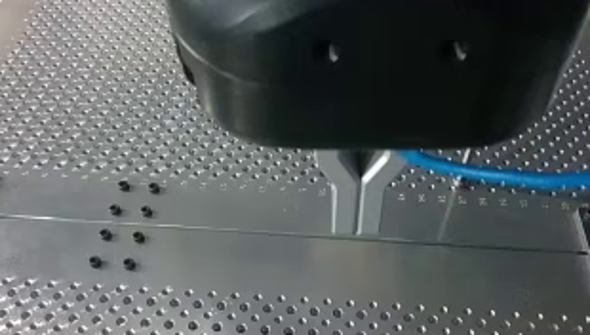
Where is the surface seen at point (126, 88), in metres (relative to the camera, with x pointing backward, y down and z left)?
(-0.687, -0.092, 0.196)

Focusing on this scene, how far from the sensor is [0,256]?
52.8 cm

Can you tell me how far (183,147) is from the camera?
2.037ft

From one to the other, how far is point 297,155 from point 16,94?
0.34 metres

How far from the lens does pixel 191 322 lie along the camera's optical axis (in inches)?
18.94

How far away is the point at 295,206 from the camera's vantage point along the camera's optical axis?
1.856 feet

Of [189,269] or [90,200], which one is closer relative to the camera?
[189,269]

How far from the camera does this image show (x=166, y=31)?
2.507 ft

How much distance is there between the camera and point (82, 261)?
1.715ft

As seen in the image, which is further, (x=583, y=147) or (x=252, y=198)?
(x=583, y=147)

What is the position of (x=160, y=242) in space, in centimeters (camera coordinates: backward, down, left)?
(-53.7, 7.0, 12.4)

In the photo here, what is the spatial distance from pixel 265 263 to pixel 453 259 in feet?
0.56

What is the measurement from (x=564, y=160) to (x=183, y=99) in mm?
424

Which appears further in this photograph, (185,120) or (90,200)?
(185,120)

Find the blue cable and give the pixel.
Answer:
[522, 177]

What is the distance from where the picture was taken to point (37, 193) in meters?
0.58

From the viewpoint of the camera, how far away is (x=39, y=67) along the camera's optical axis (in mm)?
713

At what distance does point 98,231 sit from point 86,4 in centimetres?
39.3
